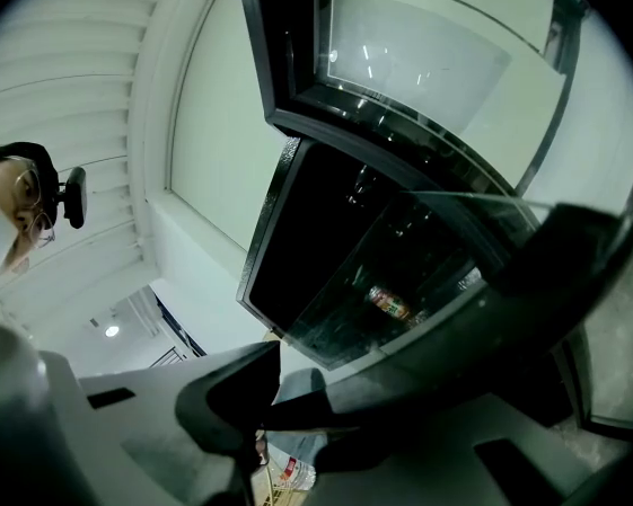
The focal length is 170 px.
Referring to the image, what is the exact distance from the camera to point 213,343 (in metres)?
1.75

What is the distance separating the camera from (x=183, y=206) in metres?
1.16

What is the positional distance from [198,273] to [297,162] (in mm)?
1345

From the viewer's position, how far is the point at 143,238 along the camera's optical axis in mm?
1334

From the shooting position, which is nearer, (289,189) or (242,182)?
(289,189)

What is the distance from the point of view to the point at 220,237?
110.7 centimetres

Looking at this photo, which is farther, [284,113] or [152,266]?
[152,266]

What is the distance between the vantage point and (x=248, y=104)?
25.94 inches

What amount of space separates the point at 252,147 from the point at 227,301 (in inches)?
40.21

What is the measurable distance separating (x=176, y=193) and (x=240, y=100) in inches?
42.32

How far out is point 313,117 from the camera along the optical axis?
113mm

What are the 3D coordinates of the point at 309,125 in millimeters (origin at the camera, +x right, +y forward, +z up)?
(-4, 118, 102)

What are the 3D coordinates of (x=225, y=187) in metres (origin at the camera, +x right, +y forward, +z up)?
(-0.574, 0.951, 0.420)

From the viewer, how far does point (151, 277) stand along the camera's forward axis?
1627 millimetres

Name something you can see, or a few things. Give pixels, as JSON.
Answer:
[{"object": "shelf", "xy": [423, 274]}]

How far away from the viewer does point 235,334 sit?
1.30 meters

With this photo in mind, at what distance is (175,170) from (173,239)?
610mm
